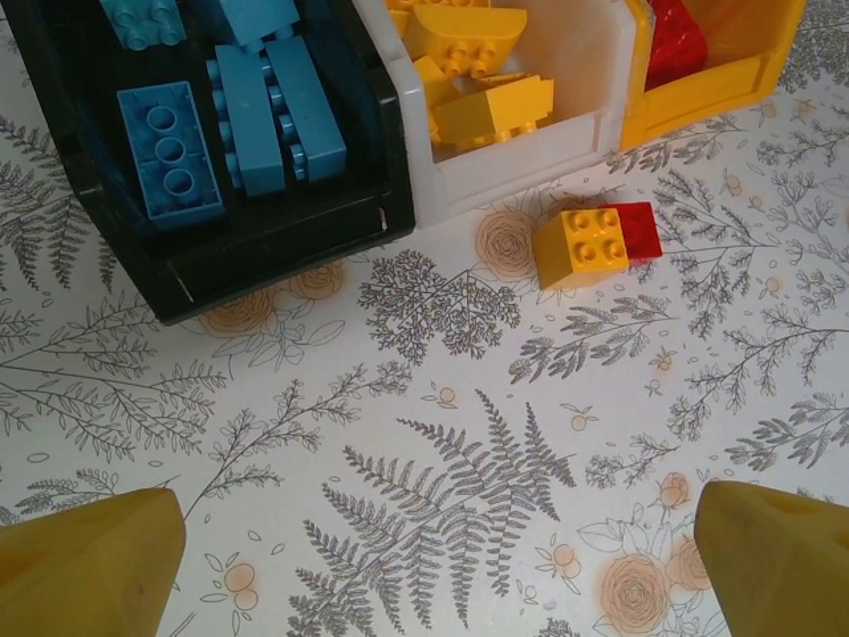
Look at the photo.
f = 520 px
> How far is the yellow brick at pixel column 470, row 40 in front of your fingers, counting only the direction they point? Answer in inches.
9.3 inches ahead.
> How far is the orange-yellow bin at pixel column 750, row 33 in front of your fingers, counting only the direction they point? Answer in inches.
10.7 inches ahead.
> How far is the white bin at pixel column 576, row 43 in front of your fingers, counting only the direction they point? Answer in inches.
8.8 inches ahead.
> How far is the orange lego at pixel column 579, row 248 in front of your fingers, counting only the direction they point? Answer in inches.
6.7 inches ahead.
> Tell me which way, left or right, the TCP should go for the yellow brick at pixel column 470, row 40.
For the yellow brick at pixel column 470, row 40, it's right.
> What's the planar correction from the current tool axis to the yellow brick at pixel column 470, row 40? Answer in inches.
The sideways and vertical offset from the gripper's axis to the yellow brick at pixel column 470, row 40 is 0.7 inches right and 3.4 inches up.
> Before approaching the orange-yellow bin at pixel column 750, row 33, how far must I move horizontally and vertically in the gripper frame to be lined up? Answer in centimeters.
Move the gripper 18.4 centimeters right and 9.1 centimeters up.
